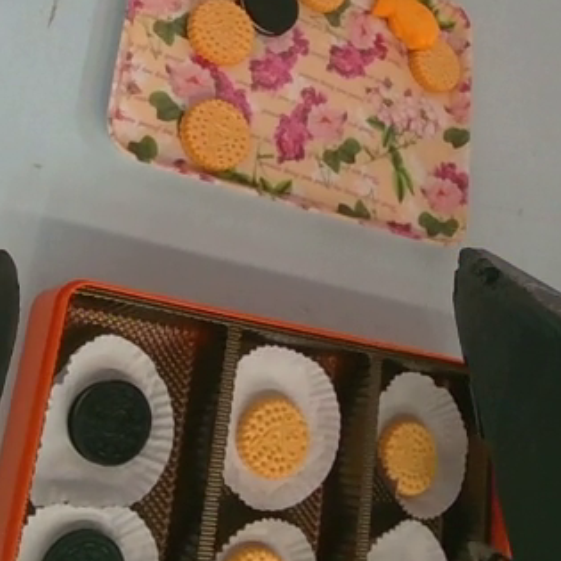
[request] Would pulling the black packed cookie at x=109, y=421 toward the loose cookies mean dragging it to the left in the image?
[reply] No
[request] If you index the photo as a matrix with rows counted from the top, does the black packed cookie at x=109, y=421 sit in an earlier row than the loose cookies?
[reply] No
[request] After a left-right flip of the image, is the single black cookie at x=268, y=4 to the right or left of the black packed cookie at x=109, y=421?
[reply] Left
